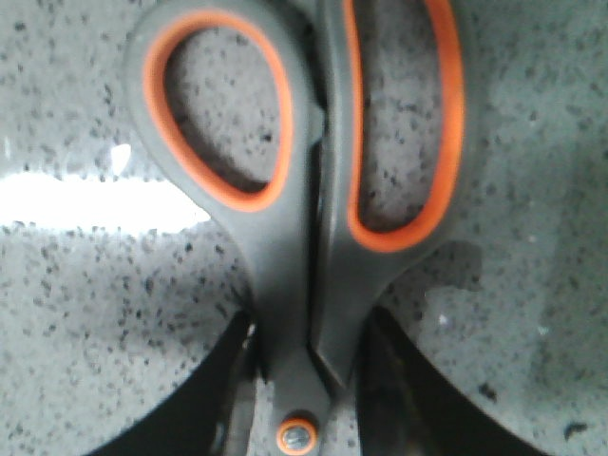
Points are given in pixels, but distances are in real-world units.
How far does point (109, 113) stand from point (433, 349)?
103 millimetres

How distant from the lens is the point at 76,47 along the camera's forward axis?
4.21 inches

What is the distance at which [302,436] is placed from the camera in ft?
0.397

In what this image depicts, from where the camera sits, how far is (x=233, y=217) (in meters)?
0.106

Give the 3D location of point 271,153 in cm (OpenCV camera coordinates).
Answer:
(-0.9, -1.6, 11.3)

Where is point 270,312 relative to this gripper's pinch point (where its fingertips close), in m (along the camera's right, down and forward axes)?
(-0.010, -0.009, -0.004)

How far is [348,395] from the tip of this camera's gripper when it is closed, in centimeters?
2.3

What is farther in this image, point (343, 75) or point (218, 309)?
point (218, 309)

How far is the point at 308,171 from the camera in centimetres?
10.6

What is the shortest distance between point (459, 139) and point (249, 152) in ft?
0.161

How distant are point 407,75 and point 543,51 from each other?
33 millimetres

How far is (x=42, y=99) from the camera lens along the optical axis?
0.359 feet

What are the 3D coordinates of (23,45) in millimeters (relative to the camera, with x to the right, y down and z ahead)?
(-65, -39, 106)

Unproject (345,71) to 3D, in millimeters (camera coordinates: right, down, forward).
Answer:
(8, -32, 101)

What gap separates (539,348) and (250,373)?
8.1 centimetres

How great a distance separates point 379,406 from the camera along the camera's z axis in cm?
8.6

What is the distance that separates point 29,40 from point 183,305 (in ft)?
0.236

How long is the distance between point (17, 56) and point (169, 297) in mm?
67

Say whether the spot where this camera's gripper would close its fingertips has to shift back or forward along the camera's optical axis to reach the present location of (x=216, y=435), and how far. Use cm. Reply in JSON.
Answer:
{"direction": "back", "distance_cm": 4.5}

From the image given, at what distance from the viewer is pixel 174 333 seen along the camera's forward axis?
12.4 cm

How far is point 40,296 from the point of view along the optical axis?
0.121 meters

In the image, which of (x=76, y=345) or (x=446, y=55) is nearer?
(x=446, y=55)

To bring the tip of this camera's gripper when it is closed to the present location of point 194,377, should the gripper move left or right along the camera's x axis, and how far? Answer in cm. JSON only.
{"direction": "left", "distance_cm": 2.2}

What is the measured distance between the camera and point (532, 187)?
118 millimetres
